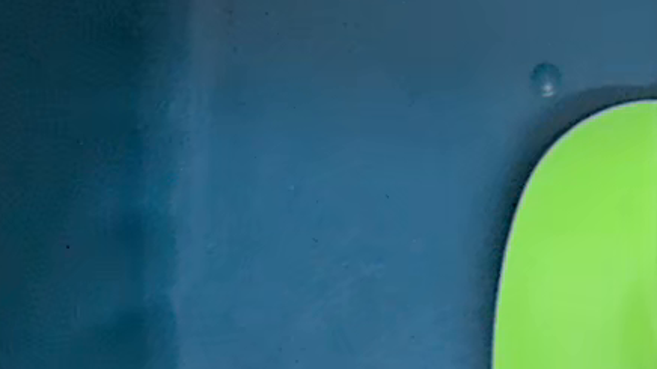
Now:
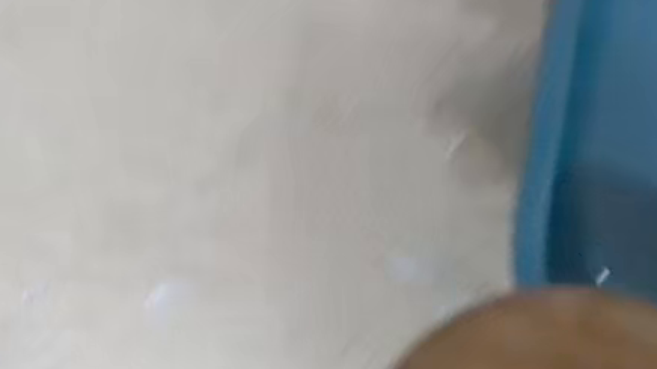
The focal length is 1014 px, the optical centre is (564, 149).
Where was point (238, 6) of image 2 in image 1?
out of view
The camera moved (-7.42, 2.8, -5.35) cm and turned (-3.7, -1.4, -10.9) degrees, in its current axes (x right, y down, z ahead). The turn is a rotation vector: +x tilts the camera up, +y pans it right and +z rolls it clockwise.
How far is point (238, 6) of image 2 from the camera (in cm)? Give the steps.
Match in image 1: out of view, so can't triangulate
Depth by eye ≈ 23.7 cm
